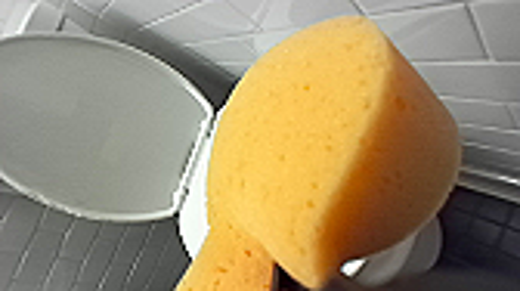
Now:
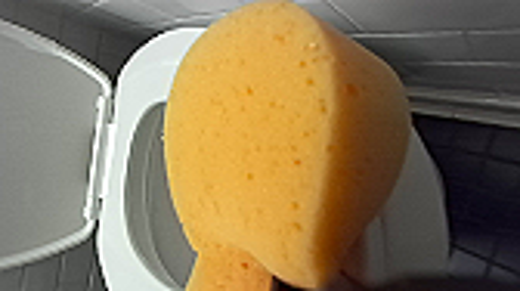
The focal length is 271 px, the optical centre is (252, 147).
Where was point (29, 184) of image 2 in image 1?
[145, 169]
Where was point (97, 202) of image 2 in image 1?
[184, 192]
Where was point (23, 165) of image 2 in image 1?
[145, 155]
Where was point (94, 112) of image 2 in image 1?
[196, 130]
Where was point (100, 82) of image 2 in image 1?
[206, 111]
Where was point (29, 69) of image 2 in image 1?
[167, 96]
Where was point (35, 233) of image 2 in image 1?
[140, 204]
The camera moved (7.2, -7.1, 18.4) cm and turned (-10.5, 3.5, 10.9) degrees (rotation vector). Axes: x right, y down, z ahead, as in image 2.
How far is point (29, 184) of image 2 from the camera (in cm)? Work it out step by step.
Same point in image 1: (145, 169)
Lens distortion: small
Without the rotation = (145, 169) rotated by (10.5, -3.5, -10.9) degrees = (128, 141)
Disparity in x = 128 - 29 = 99 px
Pixels from centre = 128 - 252 = -124 px
Depth = (focal length * move right - pixels from centre * move ahead) / disparity = (271 * 7.2 - (-124) * 18.4) / 99 = (1951.2 - (-2281.6)) / 99 = 4232.8 / 99 = 42.8 cm
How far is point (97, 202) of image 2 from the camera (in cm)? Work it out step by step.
Same point in image 1: (184, 192)
Lens distortion: small
Without the rotation = (184, 192) rotated by (10.5, -3.5, -10.9) degrees = (173, 156)
Disparity in x = 173 - 97 = 76 px
Pixels from centre = 173 - 252 = -79 px
Depth = (focal length * move right - pixels from centre * move ahead) / disparity = (271 * 7.2 - (-79) * 18.4) / 76 = (1951.2 - (-1453.6)) / 76 = 3404.8 / 76 = 44.8 cm
